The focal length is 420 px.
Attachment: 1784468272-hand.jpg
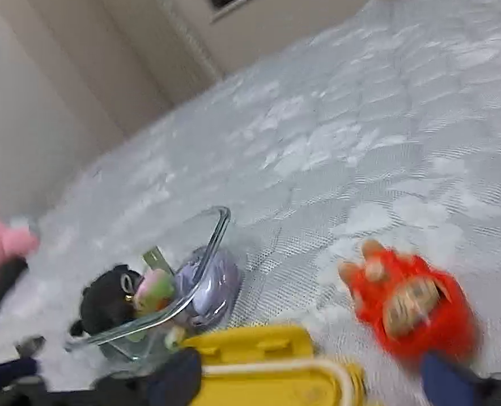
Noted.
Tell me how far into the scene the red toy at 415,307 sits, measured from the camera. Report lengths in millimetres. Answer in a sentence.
The depth is 186 millimeters.
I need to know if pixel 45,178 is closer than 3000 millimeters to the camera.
yes
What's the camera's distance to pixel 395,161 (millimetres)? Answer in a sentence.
That's 387 millimeters.
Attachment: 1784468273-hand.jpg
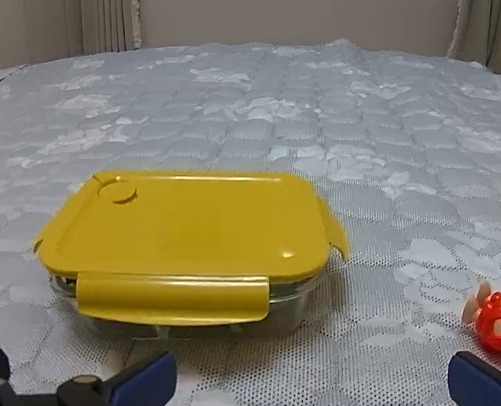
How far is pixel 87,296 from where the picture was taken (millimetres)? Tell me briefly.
About 232 millimeters.
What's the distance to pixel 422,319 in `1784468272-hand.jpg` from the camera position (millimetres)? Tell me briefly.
Depth: 180 millimeters.
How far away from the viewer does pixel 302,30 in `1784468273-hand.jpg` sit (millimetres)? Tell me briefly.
Looks like 2056 millimeters.
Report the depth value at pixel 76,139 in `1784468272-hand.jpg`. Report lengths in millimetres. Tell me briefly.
Somewhere near 1903 millimeters.
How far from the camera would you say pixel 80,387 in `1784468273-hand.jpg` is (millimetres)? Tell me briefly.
Around 82 millimeters.
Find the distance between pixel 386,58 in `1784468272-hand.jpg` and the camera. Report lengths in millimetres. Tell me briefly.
About 674 millimeters from the camera.
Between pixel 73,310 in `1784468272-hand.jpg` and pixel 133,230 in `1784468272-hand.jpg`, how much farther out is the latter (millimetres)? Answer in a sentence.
My estimate is 104 millimeters.
